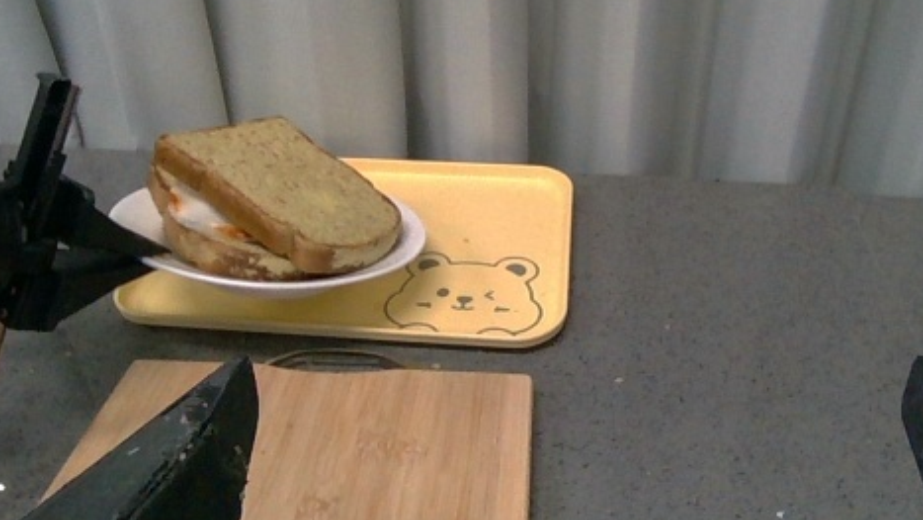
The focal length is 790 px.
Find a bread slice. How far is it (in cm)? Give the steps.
Pixel: (263, 174)
Endpoints: (206, 131), (377, 258)
Size in pixels = √((377 - 206)² + (258 - 131)²) = 213 px
Actual size ≈ 13.9 cm
Distance = focal length × actual size / size in pixels = 790 × 13.9 / 213 = 51.6 cm
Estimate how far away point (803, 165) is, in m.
0.695
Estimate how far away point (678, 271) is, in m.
0.579
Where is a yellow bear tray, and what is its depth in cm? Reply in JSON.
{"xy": [495, 218], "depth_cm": 64.2}
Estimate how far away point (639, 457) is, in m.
0.428
